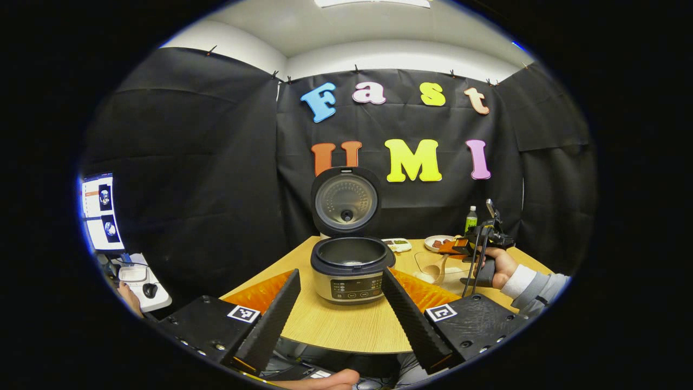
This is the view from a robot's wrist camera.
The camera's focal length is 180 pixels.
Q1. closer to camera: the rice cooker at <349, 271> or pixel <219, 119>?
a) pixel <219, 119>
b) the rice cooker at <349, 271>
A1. b) the rice cooker at <349, 271>

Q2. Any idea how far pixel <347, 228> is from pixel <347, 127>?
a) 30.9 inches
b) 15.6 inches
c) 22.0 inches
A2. a) 30.9 inches

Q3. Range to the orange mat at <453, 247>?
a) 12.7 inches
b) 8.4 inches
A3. a) 12.7 inches

